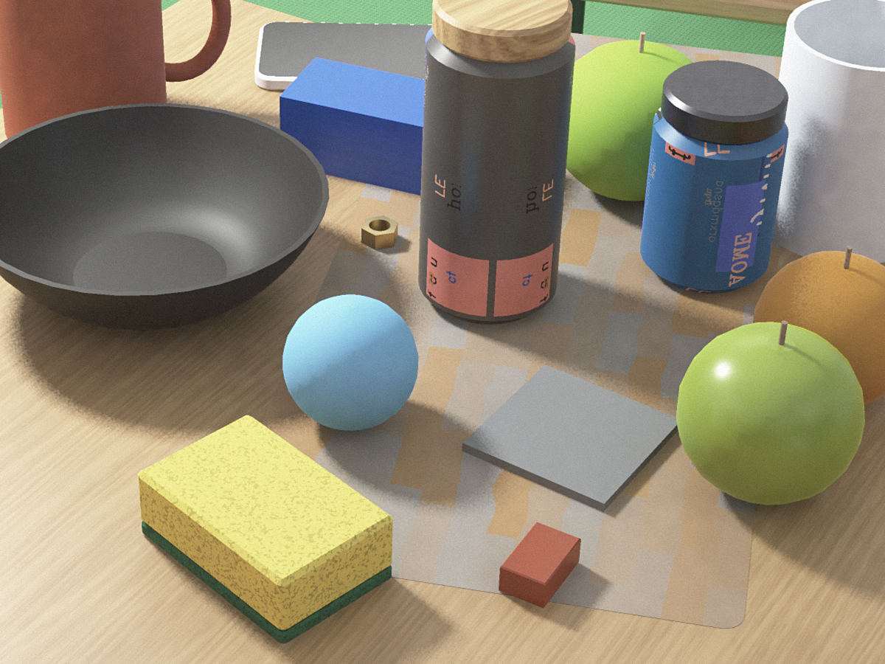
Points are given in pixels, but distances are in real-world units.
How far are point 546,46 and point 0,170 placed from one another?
27.2 cm

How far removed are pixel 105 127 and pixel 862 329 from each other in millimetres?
378

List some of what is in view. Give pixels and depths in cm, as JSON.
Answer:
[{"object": "block", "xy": [539, 564], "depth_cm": 74.8}, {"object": "jar", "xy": [494, 156], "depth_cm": 84.1}]

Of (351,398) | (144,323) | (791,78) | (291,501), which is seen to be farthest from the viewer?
(791,78)

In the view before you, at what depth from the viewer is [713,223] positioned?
89.6 centimetres

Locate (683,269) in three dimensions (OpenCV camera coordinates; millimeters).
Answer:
(112, -29, 915)

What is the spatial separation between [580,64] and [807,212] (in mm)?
132

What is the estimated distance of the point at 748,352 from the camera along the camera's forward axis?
2.533 feet

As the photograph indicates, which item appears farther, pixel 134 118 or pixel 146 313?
pixel 134 118

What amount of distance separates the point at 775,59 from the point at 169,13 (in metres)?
0.351

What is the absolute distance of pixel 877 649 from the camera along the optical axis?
0.735 meters

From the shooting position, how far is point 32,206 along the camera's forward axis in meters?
0.929

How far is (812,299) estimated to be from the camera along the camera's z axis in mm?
820

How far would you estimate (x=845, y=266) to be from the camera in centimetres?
82.8

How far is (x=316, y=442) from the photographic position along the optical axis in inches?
32.49

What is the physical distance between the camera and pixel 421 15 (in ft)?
10.622

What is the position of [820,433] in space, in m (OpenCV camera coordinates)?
(0.146, 0.039, 0.761)

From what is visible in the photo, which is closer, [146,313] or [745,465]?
[745,465]
